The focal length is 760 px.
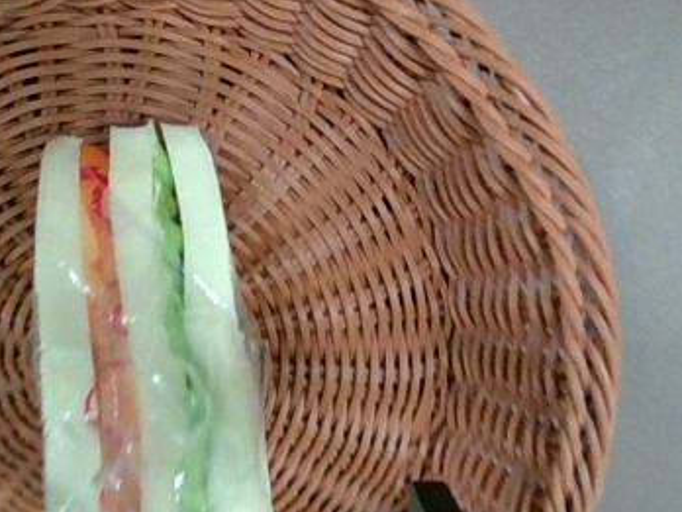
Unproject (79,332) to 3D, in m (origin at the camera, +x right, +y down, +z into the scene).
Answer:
(-0.062, 0.018, 0.177)

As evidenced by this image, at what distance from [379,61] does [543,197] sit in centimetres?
5.7

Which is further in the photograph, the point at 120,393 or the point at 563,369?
the point at 563,369

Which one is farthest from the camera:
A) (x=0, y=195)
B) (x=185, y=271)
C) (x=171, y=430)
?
(x=0, y=195)

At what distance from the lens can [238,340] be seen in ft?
0.619

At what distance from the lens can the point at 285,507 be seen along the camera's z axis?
26.2cm

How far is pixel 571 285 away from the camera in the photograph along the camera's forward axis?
202mm

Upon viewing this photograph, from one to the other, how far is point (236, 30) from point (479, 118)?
0.084 metres

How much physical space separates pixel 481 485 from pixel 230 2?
0.541ft

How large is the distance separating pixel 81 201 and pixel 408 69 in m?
0.094

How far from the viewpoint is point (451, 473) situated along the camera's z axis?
0.825 feet

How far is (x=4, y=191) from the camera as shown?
233mm

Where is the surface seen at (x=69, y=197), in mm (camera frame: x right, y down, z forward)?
(-71, -15, 195)

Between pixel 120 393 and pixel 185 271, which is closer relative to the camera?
pixel 120 393

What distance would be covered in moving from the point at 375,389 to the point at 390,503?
0.043m

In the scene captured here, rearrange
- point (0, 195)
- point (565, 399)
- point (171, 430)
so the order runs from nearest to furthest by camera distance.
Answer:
point (171, 430)
point (565, 399)
point (0, 195)

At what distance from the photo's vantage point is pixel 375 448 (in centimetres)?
25.5

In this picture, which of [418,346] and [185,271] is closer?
[185,271]

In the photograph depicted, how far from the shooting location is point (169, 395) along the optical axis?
0.173 meters

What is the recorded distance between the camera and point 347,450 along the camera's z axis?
25.5 cm

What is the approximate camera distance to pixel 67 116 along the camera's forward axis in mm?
228

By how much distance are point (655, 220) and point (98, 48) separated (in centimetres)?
18.8

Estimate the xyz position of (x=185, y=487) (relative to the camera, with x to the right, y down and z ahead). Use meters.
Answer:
(-0.034, 0.051, 0.165)
